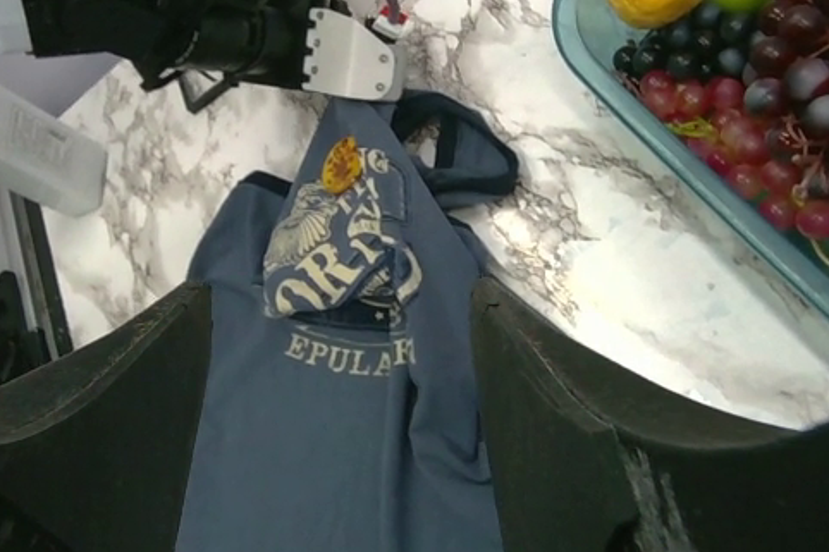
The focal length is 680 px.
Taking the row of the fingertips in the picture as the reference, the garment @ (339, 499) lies below it.
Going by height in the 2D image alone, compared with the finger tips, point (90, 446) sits lower.
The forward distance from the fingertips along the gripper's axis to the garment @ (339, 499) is 6 cm.
